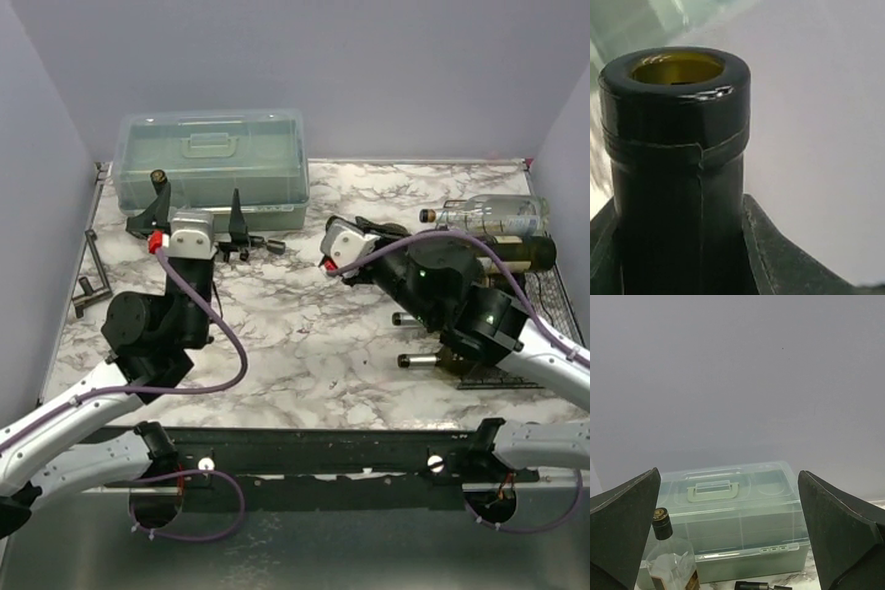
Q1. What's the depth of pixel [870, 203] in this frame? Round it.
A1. approx. 69cm

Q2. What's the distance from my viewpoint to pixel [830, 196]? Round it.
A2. approx. 72cm

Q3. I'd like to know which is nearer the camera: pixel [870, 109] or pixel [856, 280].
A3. pixel [856, 280]

